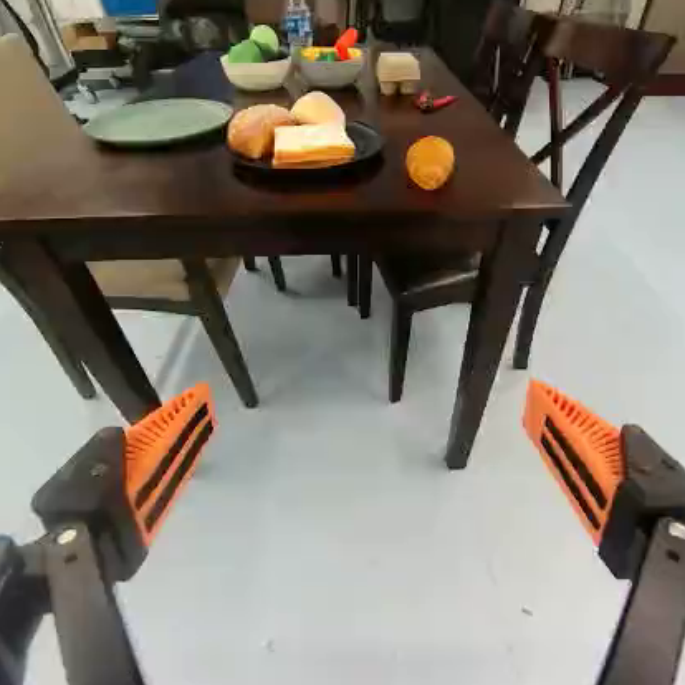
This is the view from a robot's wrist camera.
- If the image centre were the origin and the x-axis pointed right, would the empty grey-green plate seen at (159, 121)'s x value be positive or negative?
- Negative.
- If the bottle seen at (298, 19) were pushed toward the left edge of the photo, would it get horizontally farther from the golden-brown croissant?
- Yes.
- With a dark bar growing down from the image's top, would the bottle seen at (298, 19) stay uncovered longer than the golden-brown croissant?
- No.
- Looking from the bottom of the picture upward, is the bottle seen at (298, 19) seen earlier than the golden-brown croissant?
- No.
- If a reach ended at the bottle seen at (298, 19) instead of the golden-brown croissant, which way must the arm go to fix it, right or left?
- Right.
